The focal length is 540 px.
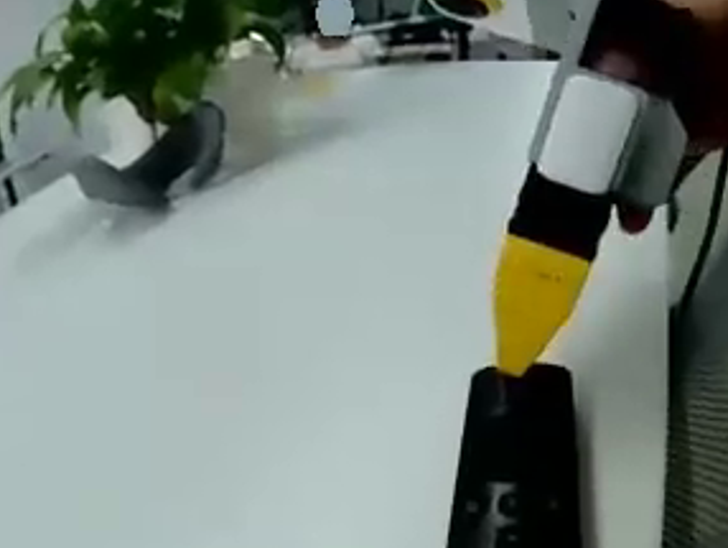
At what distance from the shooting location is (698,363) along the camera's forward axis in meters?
0.187

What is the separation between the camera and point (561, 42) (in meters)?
0.178

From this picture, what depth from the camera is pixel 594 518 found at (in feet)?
0.450

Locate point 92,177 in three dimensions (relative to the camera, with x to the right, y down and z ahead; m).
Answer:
(-0.262, -0.105, 0.466)

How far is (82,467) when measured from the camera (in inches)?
8.16

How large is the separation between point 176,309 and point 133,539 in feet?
0.546

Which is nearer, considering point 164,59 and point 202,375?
point 202,375

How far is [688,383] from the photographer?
18.8cm

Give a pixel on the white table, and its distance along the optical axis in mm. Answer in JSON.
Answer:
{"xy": [131, 498], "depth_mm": 185}

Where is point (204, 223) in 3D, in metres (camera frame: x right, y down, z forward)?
(-0.137, -0.048, 0.448)

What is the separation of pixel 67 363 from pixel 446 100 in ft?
2.116

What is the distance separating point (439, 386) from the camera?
207 millimetres

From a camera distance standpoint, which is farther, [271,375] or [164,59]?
[164,59]

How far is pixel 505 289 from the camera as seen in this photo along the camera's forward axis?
0.508ft

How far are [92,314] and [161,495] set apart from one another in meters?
0.202

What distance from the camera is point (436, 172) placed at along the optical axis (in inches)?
17.94

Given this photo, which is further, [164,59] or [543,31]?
[164,59]

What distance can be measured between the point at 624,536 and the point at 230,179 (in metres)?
0.514
